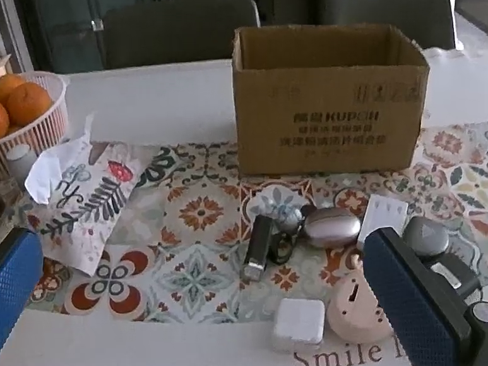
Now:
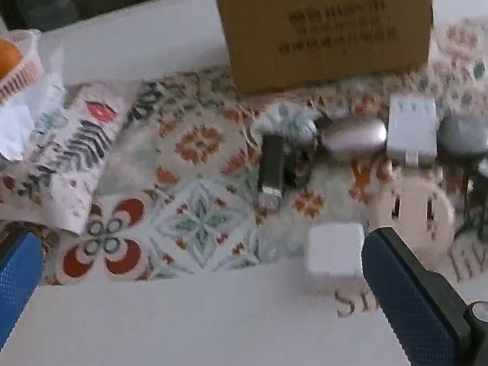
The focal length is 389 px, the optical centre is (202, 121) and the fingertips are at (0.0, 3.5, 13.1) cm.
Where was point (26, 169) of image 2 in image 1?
[51, 213]
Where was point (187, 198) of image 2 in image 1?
[185, 259]
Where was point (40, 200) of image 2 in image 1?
[61, 242]
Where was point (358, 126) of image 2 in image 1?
[337, 219]
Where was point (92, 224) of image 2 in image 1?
[101, 267]
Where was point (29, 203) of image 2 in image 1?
[50, 243]
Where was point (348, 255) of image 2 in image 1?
[308, 325]
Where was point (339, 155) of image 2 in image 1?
[317, 242]
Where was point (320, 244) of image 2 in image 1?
[288, 313]
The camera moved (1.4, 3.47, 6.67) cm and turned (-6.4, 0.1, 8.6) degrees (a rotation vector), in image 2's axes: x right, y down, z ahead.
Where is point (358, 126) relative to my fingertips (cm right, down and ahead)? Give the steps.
In image 1: (337, 219)
Lens distortion: too large to triangulate
Estimated depth ≈ 33.0 cm
Right of the camera ≈ 14.1 cm
Down from the camera ≈ 0.5 cm
From the fingertips = (right, down, depth) − fingertips = (14.1, 0.5, 33.0) − (0.0, 3.5, 13.1) = (14.1, -3.0, 19.9) cm
Between the fingers? no
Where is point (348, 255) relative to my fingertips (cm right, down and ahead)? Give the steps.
In image 1: (308, 325)
Lens distortion: too large to triangulate
Estimated depth ≈ 24.0 cm
Right of the camera ≈ 9.9 cm
Down from the camera ≈ 9.1 cm
From the fingertips = (right, down, depth) − fingertips = (9.9, 9.1, 24.0) − (0.0, 3.5, 13.1) = (9.9, 5.6, 10.9) cm
Between the fingers? no
